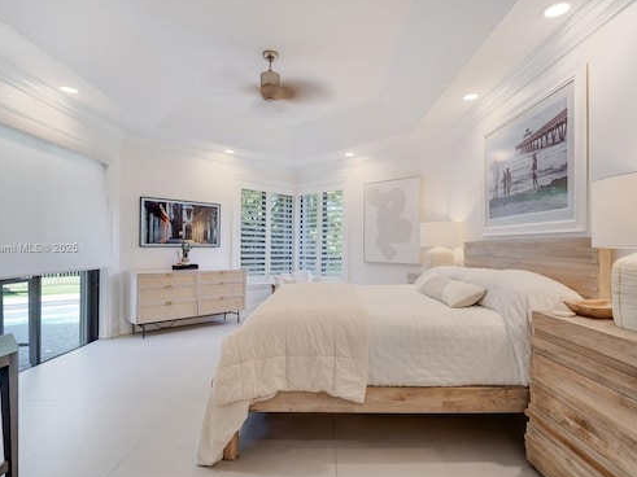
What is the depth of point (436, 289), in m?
2.549
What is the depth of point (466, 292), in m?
2.055
